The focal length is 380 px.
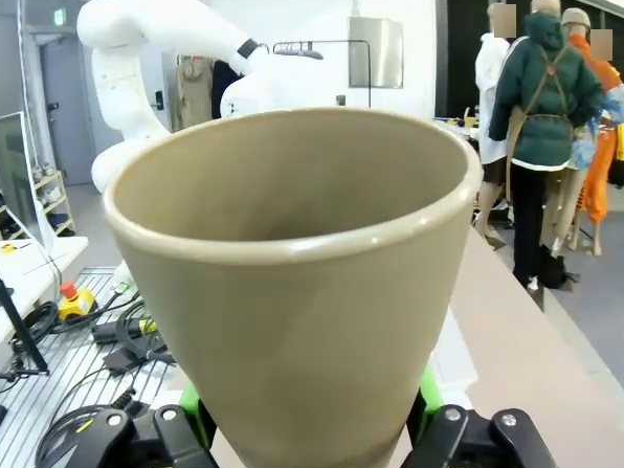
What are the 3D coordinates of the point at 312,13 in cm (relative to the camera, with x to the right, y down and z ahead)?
(1.1, -232.2, 354.4)

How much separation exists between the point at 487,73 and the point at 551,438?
6.368ft

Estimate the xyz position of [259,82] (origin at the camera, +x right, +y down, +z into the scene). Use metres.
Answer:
(-0.071, -0.205, 0.484)

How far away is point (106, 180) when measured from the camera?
27.08 inches

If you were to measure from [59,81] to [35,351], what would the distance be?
14.437 feet

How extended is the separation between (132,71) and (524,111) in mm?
1679

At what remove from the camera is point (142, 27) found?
541mm

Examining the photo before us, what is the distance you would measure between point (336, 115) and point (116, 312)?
0.834m

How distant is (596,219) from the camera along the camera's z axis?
7.029ft

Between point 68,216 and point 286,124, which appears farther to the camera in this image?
point 68,216

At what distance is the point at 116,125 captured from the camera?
721 millimetres

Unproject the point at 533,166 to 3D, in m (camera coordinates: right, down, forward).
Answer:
(1.047, -0.324, 1.577)

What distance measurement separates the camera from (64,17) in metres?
2.914

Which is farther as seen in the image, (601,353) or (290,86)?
(601,353)

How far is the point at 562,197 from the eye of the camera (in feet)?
6.126

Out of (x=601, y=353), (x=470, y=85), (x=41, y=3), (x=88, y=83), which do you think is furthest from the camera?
(x=470, y=85)

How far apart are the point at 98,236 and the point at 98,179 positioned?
255.5 cm

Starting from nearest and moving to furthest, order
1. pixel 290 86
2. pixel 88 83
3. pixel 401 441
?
pixel 401 441, pixel 290 86, pixel 88 83

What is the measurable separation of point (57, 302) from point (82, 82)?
3.868 m

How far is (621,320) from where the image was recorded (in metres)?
1.620

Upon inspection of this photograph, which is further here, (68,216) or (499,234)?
(68,216)

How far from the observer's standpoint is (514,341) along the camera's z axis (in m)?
0.505

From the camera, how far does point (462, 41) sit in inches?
142.91
